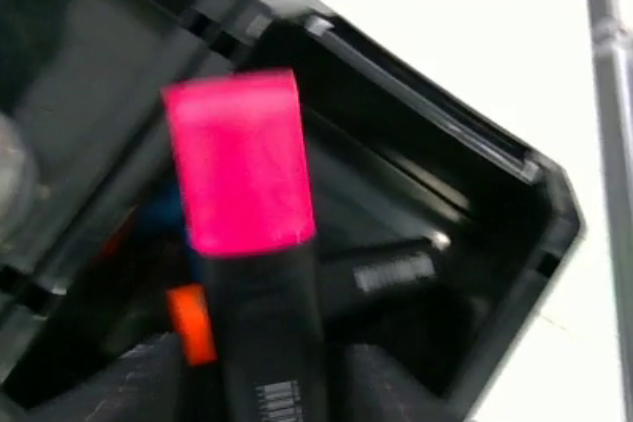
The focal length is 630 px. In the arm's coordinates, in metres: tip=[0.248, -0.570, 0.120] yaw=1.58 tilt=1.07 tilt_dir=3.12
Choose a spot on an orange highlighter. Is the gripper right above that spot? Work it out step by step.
Orange highlighter: pixel (191, 326)
Spot straight below the gripper: (261, 356)
Offset right in the picture ≈ -0.017 m
Offset up in the picture ≈ 0.007 m
Picture right, in the arm's axes = (cos(yaw), sin(yaw)) = (cos(1.58), sin(1.58)) = (-0.009, 1.000)
Picture up, in the arm's axes = (-sin(yaw), cos(yaw)) = (-1.000, -0.009)
Move = offset right × picture right + offset up × picture up = -0.017 × (-0.009, 1.000) + 0.007 × (-1.000, -0.009) = (-0.007, -0.017) m
Target = tip + move = (0.248, -0.570) + (-0.007, -0.017) = (0.241, -0.587) m
Length of the move = √((-0.007)² + (-0.017)²) = 0.018 m
Lined up (within 0.02 m)? 0.018 < 0.02, so yes
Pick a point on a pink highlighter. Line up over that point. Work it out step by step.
Pink highlighter: pixel (249, 281)
Spot straight below the gripper: (261, 356)
Offset right in the picture ≈ -0.003 m
Offset up in the picture ≈ 0.015 m
Picture right, in the arm's axes = (cos(yaw), sin(yaw)) = (cos(1.58), sin(1.58)) = (-0.009, 1.000)
Picture up, in the arm's axes = (-sin(yaw), cos(yaw)) = (-1.000, -0.009)
Move = offset right × picture right + offset up × picture up = -0.003 × (-0.009, 1.000) + 0.015 × (-1.000, -0.009) = (-0.015, -0.003) m
Target = tip + move = (0.248, -0.570) + (-0.015, -0.003) = (0.233, -0.573) m
Length of the move = √((-0.015)² + (-0.003)²) = 0.015 m
Lined up already (within 0.02 m)? 0.015 < 0.02, so yes
